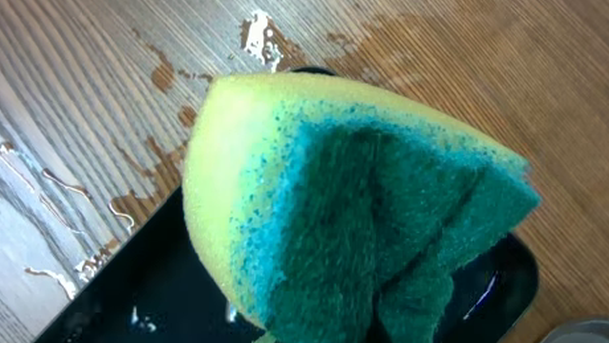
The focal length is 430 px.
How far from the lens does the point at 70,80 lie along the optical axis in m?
0.283

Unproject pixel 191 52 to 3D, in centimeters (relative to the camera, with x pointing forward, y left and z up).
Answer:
(28.3, 7.2, 7.7)

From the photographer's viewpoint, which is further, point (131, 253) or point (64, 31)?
point (64, 31)

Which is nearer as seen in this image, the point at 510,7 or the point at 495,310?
the point at 495,310

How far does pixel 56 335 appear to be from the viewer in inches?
9.91

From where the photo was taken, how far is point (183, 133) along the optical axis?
0.914 feet

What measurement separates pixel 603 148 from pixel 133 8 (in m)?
0.323

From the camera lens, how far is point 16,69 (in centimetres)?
28.5

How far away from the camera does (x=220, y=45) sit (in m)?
0.283

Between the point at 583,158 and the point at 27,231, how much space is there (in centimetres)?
35.9

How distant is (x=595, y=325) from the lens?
0.850ft

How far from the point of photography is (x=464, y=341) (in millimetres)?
257

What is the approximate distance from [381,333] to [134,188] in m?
0.236

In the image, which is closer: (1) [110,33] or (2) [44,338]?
(2) [44,338]

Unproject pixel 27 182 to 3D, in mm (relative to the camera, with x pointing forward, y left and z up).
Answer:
(280, 172, -7)

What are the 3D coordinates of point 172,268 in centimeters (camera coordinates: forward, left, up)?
(27.1, 8.0, -5.9)

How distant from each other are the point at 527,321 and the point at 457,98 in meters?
0.150

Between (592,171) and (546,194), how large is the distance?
36mm

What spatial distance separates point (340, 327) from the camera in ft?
0.239

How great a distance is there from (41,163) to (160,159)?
0.074 metres

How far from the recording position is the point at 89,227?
0.276 metres
